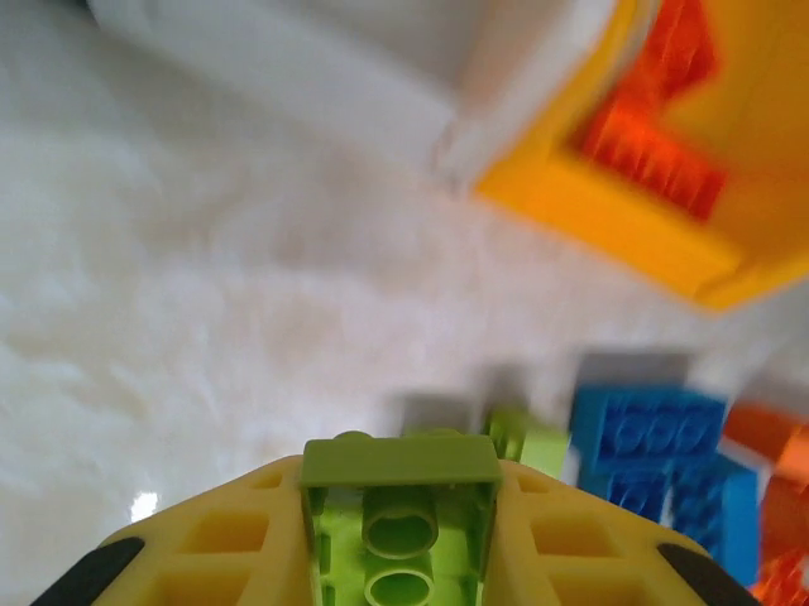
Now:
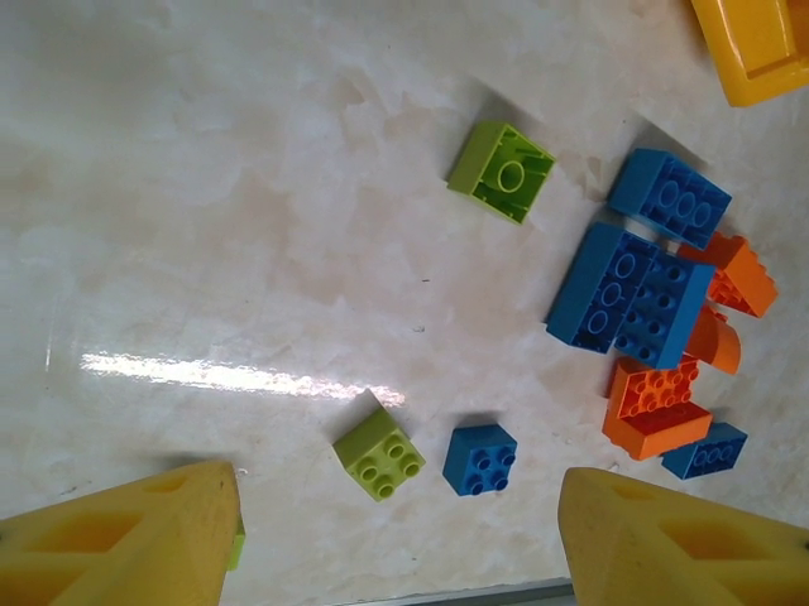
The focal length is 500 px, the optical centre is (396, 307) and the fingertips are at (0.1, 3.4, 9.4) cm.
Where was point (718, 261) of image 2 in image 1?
[765, 452]
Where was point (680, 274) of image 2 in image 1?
[710, 490]
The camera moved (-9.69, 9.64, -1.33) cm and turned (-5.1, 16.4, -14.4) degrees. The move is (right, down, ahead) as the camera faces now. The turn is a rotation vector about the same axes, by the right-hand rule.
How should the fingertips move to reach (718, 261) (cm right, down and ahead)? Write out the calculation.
Same point in image 1: (765, 452)
Lens distortion: small
Corrected for the turn = (765, 452) rotated by (5.1, -16.4, 14.4) degrees = (541, 446)
Parallax in y = 446 - 261 = 185 px
Pixels from centre = 446 - 307 = 139 px
Depth = (focal length × move down - pixels from centre × move ahead) / parallax = (500 × 9.64 - 139 × (-1.33)) / 185 = (4820 - (-184.87)) / 185 = 5004.87 / 185 = 27.1 cm
Right of the camera ≈ 17.8 cm
Down from the camera ≈ -2.5 cm
From the fingertips = (right, down, depth) - fingertips = (17.8, -2.5, 27.1) - (0.1, 3.4, 9.4) = (17.7, -5.9, 17.7) cm
Between the fingers? no
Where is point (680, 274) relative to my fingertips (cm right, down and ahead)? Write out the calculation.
Same point in image 1: (710, 490)
Lens distortion: small
Corrected for the turn = (710, 490) rotated by (5.1, -16.4, 14.4) degrees = (491, 470)
Parallax in y = 470 - 274 = 196 px
Pixels from centre = 470 - 307 = 163 px
Depth = (focal length × move down - pixels from centre × move ahead) / parallax = (500 × 9.64 - 163 × (-1.33)) / 196 = (4820 - (-216.79)) / 196 = 5036.79 / 196 = 25.7 cm
Right of the camera ≈ 14.8 cm
Down from the camera ≈ -1.7 cm
From the fingertips = (right, down, depth) - fingertips = (14.8, -1.7, 25.7) - (0.1, 3.4, 9.4) = (14.7, -5.1, 16.3) cm
Between the fingers? no
